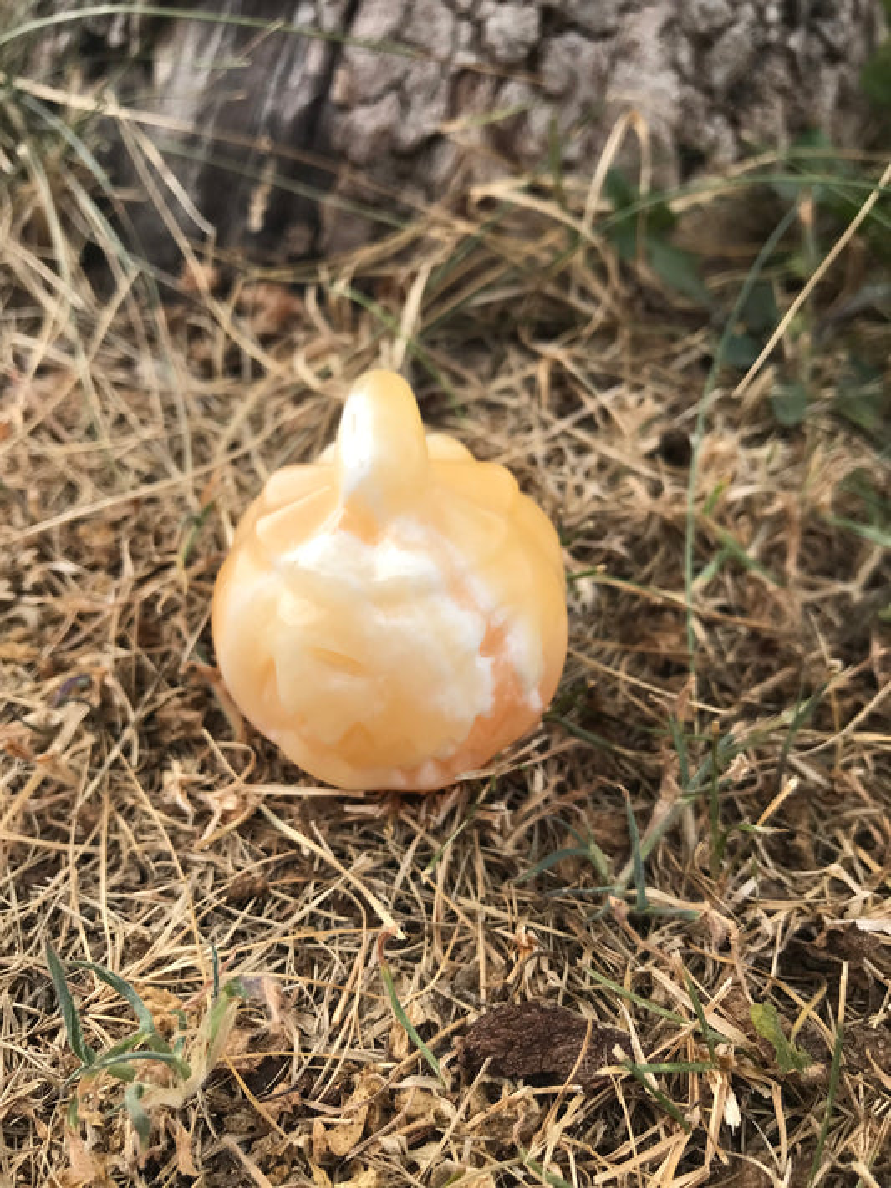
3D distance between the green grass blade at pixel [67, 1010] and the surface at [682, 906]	3.4 inches
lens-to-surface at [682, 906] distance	8.8 inches
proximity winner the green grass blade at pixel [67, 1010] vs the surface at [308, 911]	The green grass blade at pixel [67, 1010]
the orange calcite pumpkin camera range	8.5 inches
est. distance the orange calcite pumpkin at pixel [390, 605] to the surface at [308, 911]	1.9 inches
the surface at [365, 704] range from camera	8.5 inches
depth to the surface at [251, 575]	8.8 inches
